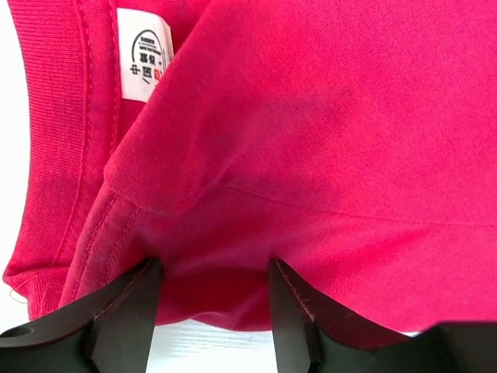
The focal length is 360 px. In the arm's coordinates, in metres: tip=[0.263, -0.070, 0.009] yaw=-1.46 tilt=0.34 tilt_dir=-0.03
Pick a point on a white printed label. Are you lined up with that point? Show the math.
White printed label: at (146, 63)
Where the gripper would land: (212, 266)
Offset right in the picture ≈ -0.017 m
Offset up in the picture ≈ 0.078 m
Picture right, in the arm's axes = (cos(yaw), sin(yaw)) = (cos(-1.46), sin(-1.46)) = (0.111, -0.994)
Picture up, in the arm's axes = (-sin(yaw), cos(yaw)) = (0.994, 0.111)
Move = offset right × picture right + offset up × picture up = -0.017 × (0.111, -0.994) + 0.078 × (0.994, 0.111) = (0.076, 0.026) m
Target = tip + move = (0.263, -0.070) + (0.076, 0.026) = (0.339, -0.044) m
Length of the move = √(0.076² + 0.026²) = 0.080 m
Lined up (within 0.02 m)? 0.080 ≥ 0.02, so no
